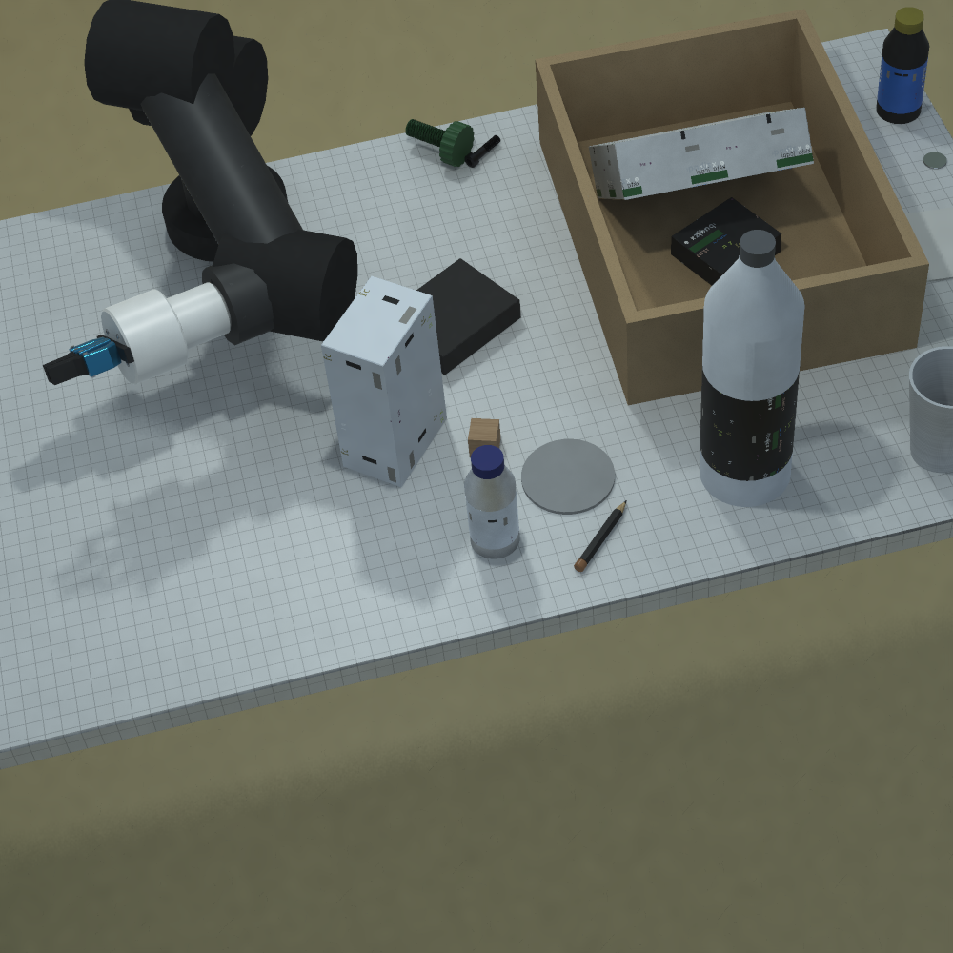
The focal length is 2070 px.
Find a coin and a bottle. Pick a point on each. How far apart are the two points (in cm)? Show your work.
Coin: pixel (935, 160), depth ~ 224.9 cm
Bottle: pixel (492, 504), depth ~ 188.9 cm
Offset across the image ~ 61.0 cm
Depth offset = 224.9 - 188.9 = 36.0 cm
Total distance = sqrt(offset across the image**2 + depth offset**2) = sqrt(61.0**2 + 36.0**2) = 70.8 cm
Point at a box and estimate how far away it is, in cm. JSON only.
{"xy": [468, 312], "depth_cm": 211.8}
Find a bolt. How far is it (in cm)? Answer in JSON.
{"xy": [481, 152], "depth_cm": 229.2}
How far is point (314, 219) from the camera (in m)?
2.259
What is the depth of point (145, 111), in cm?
200.3
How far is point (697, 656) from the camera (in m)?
2.815
